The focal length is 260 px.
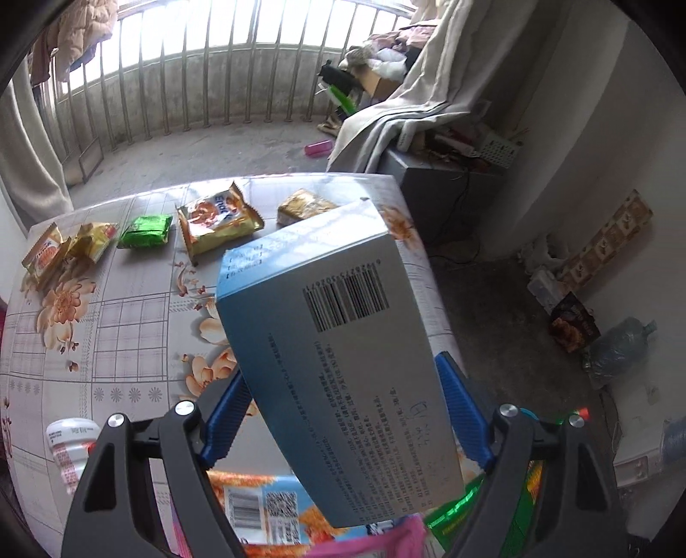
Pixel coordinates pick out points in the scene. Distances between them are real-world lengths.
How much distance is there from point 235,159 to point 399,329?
57.58 inches

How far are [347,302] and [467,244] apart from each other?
4.141 feet

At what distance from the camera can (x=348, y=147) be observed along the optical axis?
2.541ft

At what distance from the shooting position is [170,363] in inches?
8.69

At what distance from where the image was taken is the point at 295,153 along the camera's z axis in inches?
52.76

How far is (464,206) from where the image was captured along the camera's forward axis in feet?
3.011

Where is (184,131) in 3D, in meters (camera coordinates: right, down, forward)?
(-1.081, -1.085, 1.333)

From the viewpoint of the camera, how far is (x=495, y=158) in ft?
2.693

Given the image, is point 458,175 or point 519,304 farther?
point 519,304

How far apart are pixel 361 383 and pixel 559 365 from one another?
136.0 cm

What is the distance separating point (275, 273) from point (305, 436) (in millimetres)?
57

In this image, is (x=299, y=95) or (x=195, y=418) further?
(x=299, y=95)

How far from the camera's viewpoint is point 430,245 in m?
1.069

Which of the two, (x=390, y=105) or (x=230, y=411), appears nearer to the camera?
(x=230, y=411)

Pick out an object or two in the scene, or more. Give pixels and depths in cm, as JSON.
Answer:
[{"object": "blue box", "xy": [339, 344], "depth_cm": 8.0}]

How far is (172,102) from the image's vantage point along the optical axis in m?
1.158

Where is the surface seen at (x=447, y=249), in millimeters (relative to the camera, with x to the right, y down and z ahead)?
(478, -185, 1116)

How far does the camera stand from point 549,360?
909 millimetres
